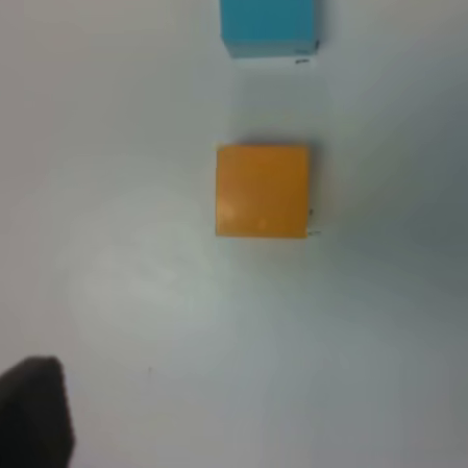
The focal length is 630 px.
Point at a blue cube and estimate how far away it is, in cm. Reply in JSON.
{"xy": [266, 9], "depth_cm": 28.0}
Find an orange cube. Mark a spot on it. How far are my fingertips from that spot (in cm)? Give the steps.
Where the fingertips would meet: at (306, 376), depth ≈ 12.0 cm
Orange cube: at (262, 189), depth ≈ 28.3 cm
Ahead = object depth − fingertip depth = 28.3 − 12.0 = 16.3 cm
Right of the fingertips ≈ -1.6 cm
Down from the fingertips ≈ -4.3 cm
Total distance = √(ahead² + right² + down²) = √(16.3² + (-1.6)² + (-4.3)²) = 16.9 cm
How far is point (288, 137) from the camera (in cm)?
32.3
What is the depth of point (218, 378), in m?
0.328
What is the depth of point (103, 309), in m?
0.326
